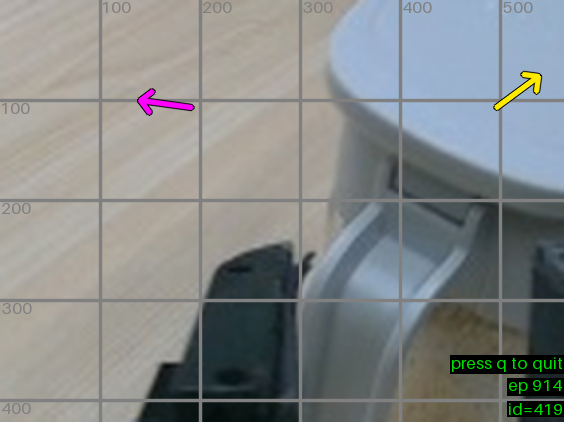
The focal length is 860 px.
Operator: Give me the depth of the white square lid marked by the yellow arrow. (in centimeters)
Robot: ~16.6 centimeters
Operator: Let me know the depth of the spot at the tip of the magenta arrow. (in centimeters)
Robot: ~33.7 centimeters
